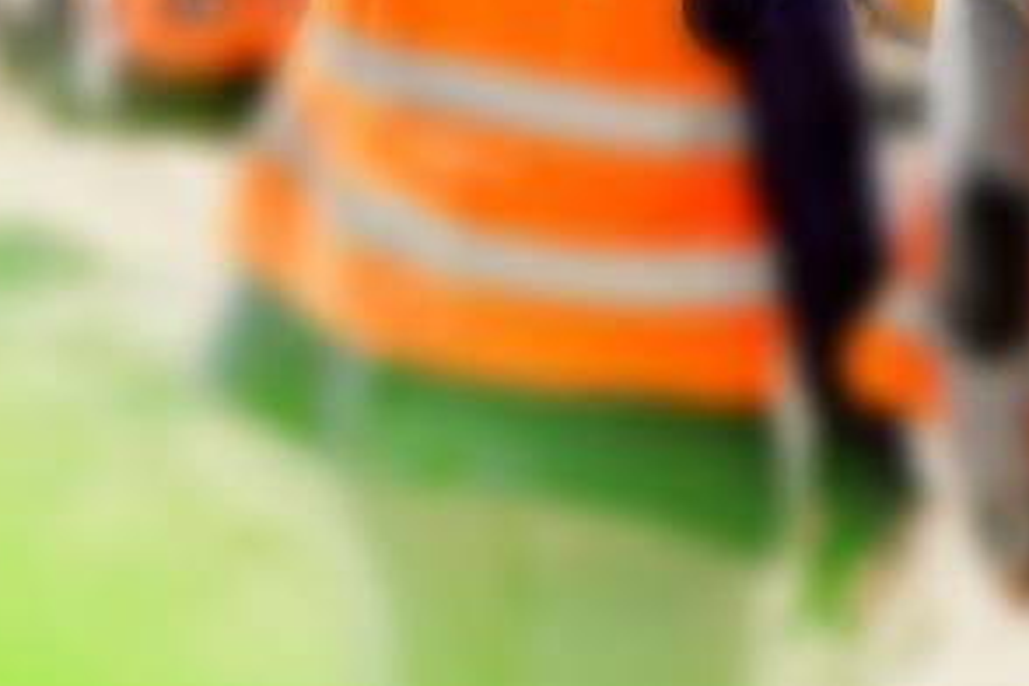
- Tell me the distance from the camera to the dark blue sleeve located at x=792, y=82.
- Roughly 4.17 meters.
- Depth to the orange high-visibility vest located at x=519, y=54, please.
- It's about 4.20 meters away.
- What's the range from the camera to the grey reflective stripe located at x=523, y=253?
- Looks like 4.14 meters.
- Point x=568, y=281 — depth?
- It's 4.12 meters away.
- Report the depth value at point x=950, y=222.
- 4.12 meters from the camera.
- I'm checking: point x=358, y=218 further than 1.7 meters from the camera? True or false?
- true
